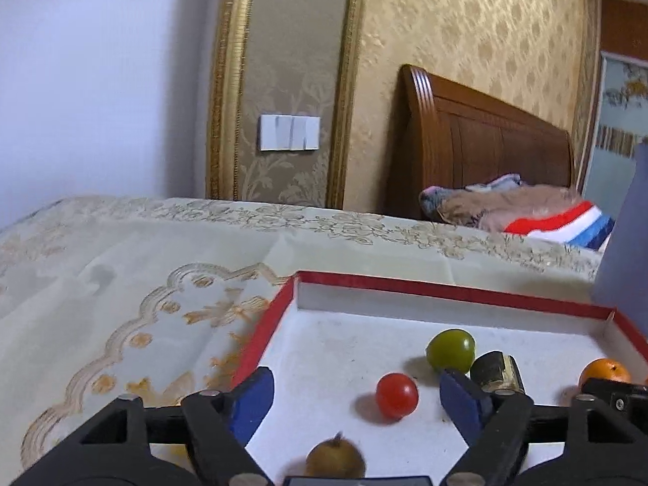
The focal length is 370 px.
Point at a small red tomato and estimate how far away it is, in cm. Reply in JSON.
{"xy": [395, 394], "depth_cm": 21.1}
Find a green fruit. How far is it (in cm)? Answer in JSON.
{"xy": [450, 349], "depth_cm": 24.5}
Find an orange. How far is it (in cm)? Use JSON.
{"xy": [607, 369], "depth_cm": 21.8}
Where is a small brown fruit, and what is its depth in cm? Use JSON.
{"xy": [335, 459], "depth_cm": 15.8}
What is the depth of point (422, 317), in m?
0.315
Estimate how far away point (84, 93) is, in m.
0.569
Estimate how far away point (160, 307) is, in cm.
29.1
